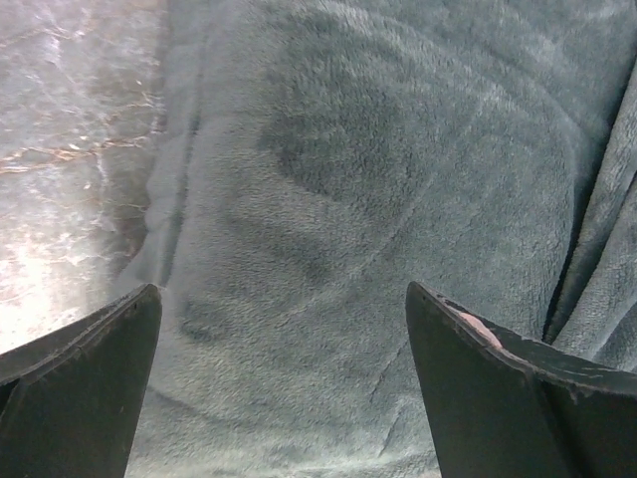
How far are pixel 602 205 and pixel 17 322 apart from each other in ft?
1.028

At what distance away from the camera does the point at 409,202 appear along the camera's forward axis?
18.9 cm

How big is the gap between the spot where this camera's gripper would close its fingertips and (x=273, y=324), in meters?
0.030

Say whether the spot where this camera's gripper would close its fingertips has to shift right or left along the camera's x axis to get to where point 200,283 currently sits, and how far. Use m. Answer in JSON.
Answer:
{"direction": "left", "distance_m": 0.036}

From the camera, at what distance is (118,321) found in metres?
0.108

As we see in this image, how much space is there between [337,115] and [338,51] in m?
0.028

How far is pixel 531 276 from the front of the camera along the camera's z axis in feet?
0.709

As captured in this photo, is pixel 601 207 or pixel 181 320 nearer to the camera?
pixel 181 320

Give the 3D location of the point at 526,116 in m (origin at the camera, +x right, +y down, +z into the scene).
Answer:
(0.101, -0.060, 0.217)

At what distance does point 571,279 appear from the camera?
0.221 m

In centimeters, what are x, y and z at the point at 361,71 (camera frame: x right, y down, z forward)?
(1.8, -7.1, 18.3)

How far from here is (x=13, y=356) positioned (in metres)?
0.084

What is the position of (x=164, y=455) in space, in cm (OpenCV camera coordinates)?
(-6.7, 9.5, 18.2)

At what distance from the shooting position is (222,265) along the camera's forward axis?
17.5 cm

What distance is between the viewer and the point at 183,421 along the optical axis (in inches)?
7.07

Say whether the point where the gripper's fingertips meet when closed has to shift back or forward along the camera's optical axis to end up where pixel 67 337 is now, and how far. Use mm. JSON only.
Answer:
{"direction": "back", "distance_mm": 55}

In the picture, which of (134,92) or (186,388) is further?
(134,92)

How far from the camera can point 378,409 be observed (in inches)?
7.70

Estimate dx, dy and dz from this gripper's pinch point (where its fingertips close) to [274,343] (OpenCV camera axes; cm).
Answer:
(-0.5, 2.3, 2.6)

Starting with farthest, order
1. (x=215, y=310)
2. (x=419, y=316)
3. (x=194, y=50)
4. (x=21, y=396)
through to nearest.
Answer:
(x=194, y=50) → (x=215, y=310) → (x=419, y=316) → (x=21, y=396)

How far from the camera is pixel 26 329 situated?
21.9 centimetres

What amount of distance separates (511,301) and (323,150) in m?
0.119

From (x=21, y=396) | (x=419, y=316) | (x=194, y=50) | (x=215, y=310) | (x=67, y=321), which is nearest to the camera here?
(x=21, y=396)

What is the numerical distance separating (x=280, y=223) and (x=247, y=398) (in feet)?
0.244

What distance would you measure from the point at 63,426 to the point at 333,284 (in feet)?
0.380

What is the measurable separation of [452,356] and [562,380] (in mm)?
40

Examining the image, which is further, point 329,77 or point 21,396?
point 329,77
